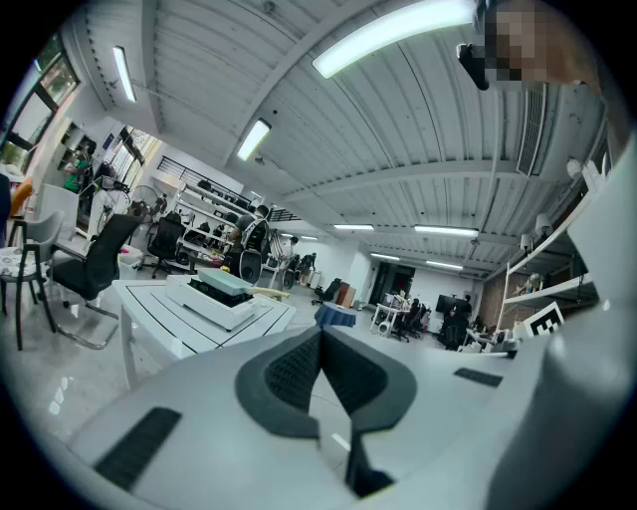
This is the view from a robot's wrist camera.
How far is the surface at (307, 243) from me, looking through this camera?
It's about 621.5 cm away.
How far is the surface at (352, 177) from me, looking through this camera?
It's about 252.2 cm away.
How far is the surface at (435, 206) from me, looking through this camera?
It's about 236.7 cm away.
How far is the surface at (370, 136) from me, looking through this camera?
It's about 161.9 cm away.
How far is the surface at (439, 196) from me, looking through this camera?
It's about 208.4 cm away.
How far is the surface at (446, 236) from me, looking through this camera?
It's about 293.6 cm away.
